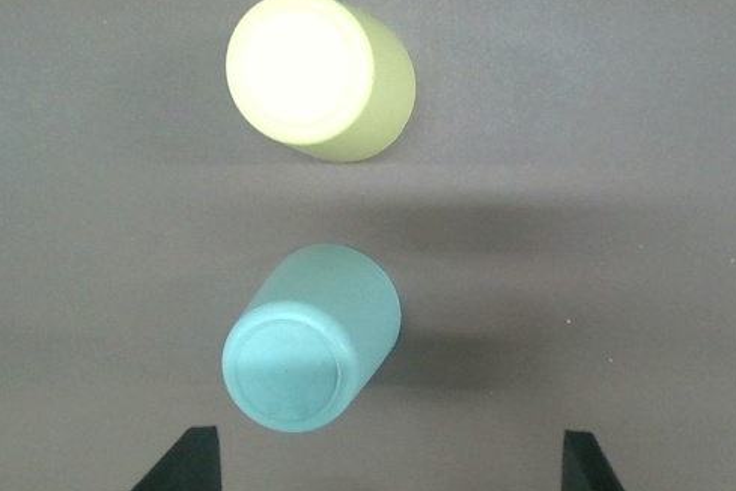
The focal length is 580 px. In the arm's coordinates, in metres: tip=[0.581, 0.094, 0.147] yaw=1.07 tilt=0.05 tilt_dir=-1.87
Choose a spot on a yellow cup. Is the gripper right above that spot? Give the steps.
Yellow cup: at (319, 73)
Spot straight below the gripper: (426, 308)
Error right in the picture ≈ -0.034 m
Error up in the picture ≈ 0.112 m
Picture right, in the arm's axes = (cos(yaw), sin(yaw)) = (cos(1.07), sin(1.07)) = (0.480, 0.877)
Picture up, in the arm's axes = (-sin(yaw), cos(yaw)) = (-0.877, 0.480)
Move = error right * picture right + error up * picture up = -0.034 * (0.480, 0.877) + 0.112 * (-0.877, 0.480) = (-0.115, 0.024) m
Target = tip + move = (0.581, 0.094) + (-0.115, 0.024) = (0.466, 0.118) m
Distance to move = sqrt((-0.115)^2 + 0.024^2) = 0.117 m
Lined up (within 0.02 m)? 0.117 >= 0.02, so no
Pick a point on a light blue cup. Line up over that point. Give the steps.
Light blue cup: at (319, 327)
Spot straight below the gripper: (426, 308)
Error right in the picture ≈ -0.037 m
Error up in the picture ≈ 0.014 m (measured in the arm's xy plane; from this camera angle, the point appears below the landing spot)
Picture right, in the arm's axes = (cos(yaw), sin(yaw)) = (cos(1.07), sin(1.07)) = (0.480, 0.877)
Picture up, in the arm's axes = (-sin(yaw), cos(yaw)) = (-0.877, 0.480)
Move = error right * picture right + error up * picture up = -0.037 * (0.480, 0.877) + 0.014 * (-0.877, 0.480) = (-0.030, -0.026) m
Target = tip + move = (0.581, 0.094) + (-0.030, -0.026) = (0.551, 0.068) m
Distance to move = sqrt((-0.030)^2 + (-0.026)^2) = 0.040 m
Lined up to begin with (within 0.02 m)? 0.040 >= 0.02, so no
